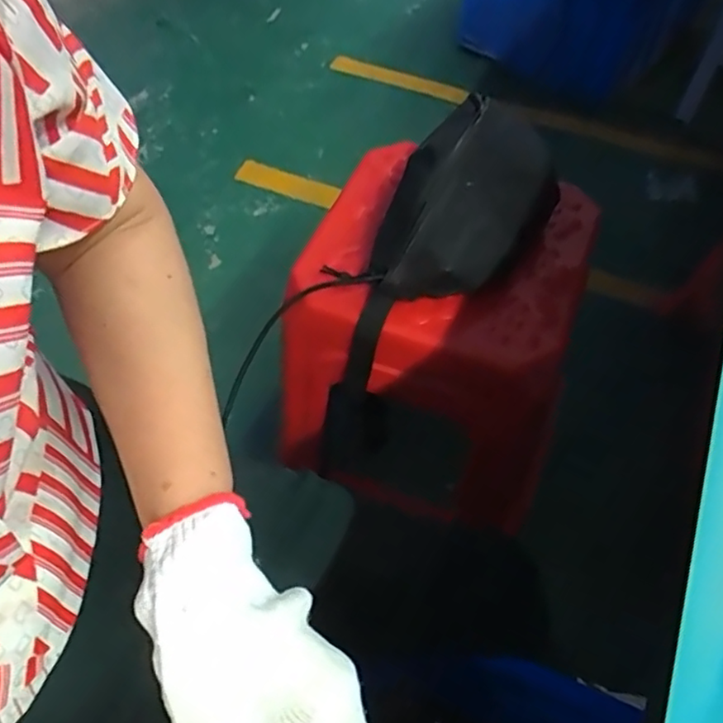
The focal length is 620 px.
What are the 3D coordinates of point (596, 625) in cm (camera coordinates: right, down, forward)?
(25.3, 28.3, 63.5)

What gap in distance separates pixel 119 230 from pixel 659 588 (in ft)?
1.915

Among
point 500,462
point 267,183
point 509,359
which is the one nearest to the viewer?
point 509,359

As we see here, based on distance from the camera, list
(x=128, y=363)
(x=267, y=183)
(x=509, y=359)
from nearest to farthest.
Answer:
(x=128, y=363), (x=509, y=359), (x=267, y=183)

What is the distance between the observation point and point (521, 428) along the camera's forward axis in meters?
0.591

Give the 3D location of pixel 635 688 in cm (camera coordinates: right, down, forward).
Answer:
(29.2, 34.8, 62.3)

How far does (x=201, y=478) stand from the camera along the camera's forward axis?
0.875ft

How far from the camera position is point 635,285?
1365 millimetres

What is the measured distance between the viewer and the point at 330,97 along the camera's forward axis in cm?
170.9

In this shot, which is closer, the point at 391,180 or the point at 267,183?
the point at 391,180

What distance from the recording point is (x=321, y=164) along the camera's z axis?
160.7 cm

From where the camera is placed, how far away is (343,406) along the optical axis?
68.0 centimetres

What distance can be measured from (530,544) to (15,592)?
52.0cm

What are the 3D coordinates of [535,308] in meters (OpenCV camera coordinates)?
(0.167, -0.050, 0.591)

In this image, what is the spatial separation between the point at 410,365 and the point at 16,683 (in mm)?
410

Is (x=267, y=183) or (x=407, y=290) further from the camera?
(x=267, y=183)

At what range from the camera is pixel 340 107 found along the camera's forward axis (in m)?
1.677

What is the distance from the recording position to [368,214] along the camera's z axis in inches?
26.38

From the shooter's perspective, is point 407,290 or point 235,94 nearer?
point 407,290

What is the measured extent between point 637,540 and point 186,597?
1.652 ft

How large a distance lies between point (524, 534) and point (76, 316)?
51.0cm

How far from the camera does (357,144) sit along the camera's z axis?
1600 mm
